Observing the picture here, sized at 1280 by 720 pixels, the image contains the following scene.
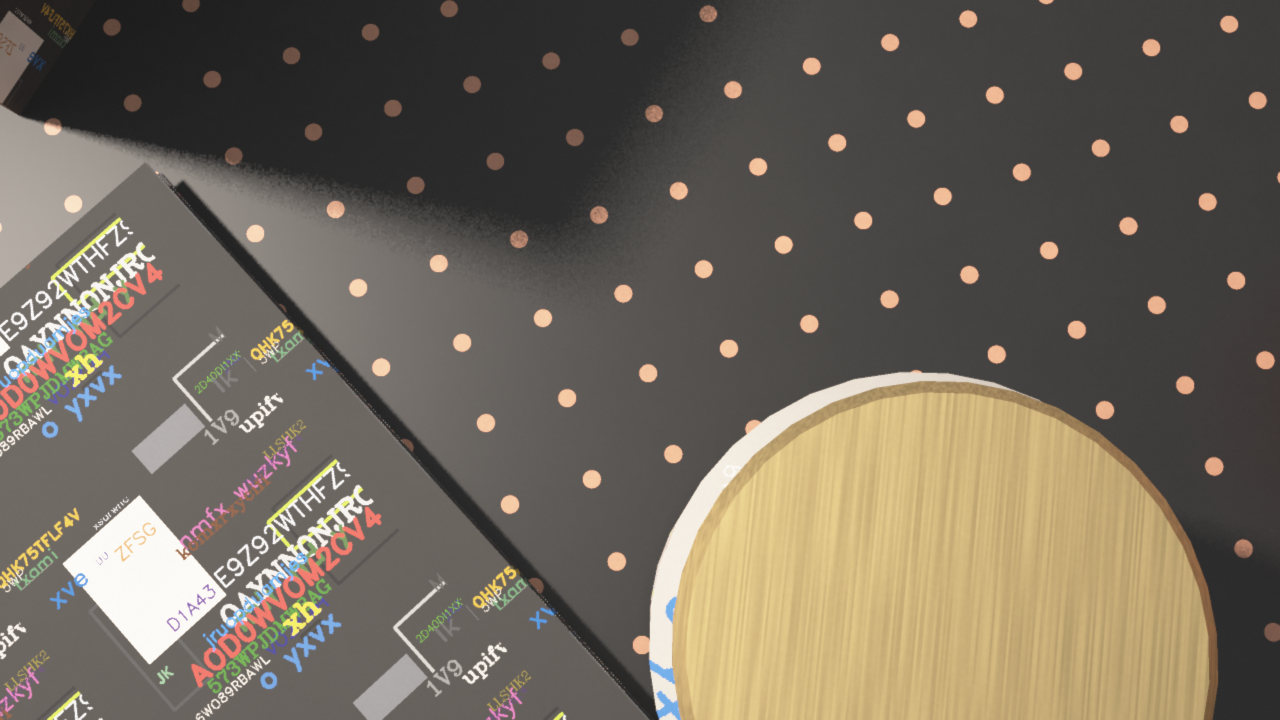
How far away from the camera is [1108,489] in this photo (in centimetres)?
23.1

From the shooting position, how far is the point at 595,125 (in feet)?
1.20

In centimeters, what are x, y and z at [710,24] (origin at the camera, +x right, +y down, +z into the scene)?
(1.7, -8.0, 36.8)

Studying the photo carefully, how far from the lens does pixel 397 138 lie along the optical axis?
36.5 cm

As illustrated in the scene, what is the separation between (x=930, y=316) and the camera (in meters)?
0.36

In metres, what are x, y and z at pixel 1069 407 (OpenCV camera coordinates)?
(0.099, 0.011, 0.356)

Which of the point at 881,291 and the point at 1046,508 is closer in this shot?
the point at 1046,508

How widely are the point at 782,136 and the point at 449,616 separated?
13.5cm

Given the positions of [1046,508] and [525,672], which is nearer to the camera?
[1046,508]

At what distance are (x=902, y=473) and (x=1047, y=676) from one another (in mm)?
36

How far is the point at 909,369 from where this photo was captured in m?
0.36

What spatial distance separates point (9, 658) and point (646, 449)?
14.8cm

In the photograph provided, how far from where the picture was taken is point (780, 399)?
1.170ft

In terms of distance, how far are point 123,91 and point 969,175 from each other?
0.20 meters

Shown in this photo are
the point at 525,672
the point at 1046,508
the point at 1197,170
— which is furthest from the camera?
the point at 1197,170

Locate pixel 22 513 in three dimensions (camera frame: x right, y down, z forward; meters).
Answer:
(-0.137, 0.034, 0.344)

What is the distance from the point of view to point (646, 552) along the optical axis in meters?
0.35

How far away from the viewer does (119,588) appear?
34.1cm

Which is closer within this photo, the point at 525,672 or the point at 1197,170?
the point at 525,672

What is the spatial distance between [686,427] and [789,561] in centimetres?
12.7

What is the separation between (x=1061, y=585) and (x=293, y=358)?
18.7 centimetres

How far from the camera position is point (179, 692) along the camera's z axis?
33.8 cm

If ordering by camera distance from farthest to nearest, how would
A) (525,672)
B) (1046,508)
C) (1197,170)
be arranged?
(1197,170) → (525,672) → (1046,508)
